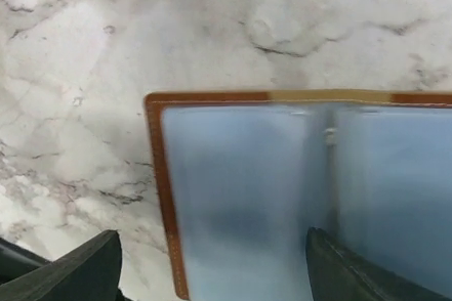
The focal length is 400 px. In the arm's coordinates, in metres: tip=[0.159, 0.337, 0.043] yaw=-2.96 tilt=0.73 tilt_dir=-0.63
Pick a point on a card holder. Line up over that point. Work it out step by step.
Card holder: pixel (432, 183)
Where the gripper would land: (238, 219)
Error right in the picture ≈ 0.067 m
Error up in the picture ≈ 0.027 m
Picture right, in the arm's axes = (cos(yaw), sin(yaw)) = (cos(-2.96), sin(-2.96)) = (-0.984, -0.181)
Picture up, in the arm's axes = (-sin(yaw), cos(yaw)) = (0.181, -0.984)
Move = error right × picture right + error up × picture up = 0.067 × (-0.984, -0.181) + 0.027 × (0.181, -0.984) = (-0.061, -0.039) m
Target = tip + move = (0.159, 0.337) + (-0.061, -0.039) = (0.098, 0.298) m
Distance to move = √((-0.061)² + (-0.039)²) = 0.072 m
Lined up before moving (within 0.02 m)? 0.072 ≥ 0.02, so no
